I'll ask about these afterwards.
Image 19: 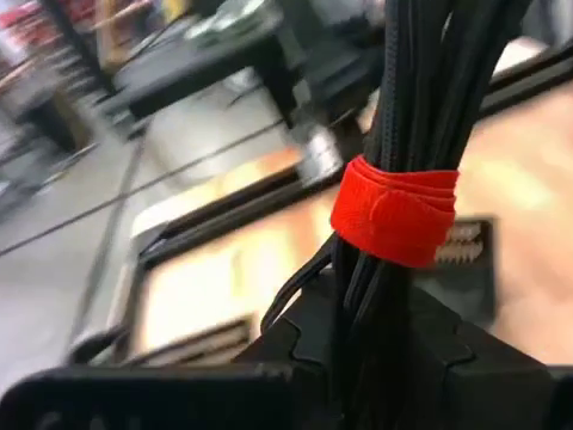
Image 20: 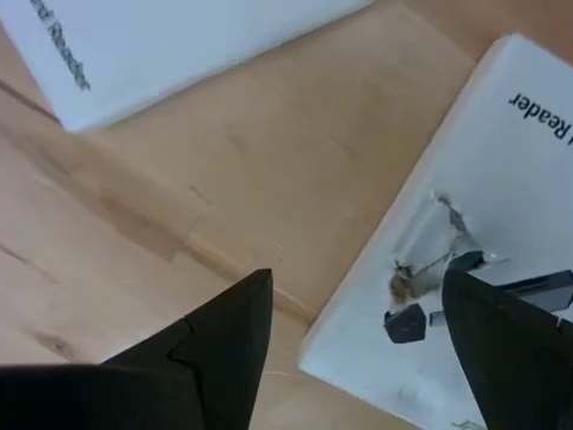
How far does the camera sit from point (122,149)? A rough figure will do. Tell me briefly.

Estimated at 5 inches.

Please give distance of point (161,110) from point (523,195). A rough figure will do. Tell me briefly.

Around 4 inches, point to point.

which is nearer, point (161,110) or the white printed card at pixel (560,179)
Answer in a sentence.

I'd say the white printed card at pixel (560,179).

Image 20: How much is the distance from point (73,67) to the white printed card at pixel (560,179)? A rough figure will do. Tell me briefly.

approx 5 inches

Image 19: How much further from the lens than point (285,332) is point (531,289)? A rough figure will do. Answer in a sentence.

It's 10 inches farther away.

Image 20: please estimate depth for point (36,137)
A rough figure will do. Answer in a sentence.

The depth is 5 inches.

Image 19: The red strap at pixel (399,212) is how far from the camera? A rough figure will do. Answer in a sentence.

Its depth is about 3 inches.

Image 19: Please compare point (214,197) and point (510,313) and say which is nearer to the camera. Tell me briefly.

Point (510,313), by the look of it.

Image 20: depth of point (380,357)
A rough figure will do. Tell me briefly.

Close to 5 inches.

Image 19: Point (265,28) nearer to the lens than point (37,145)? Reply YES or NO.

YES.

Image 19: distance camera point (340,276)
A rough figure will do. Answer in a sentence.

It's 3 inches away.

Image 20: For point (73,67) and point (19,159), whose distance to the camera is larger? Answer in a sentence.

Point (19,159) is deeper.

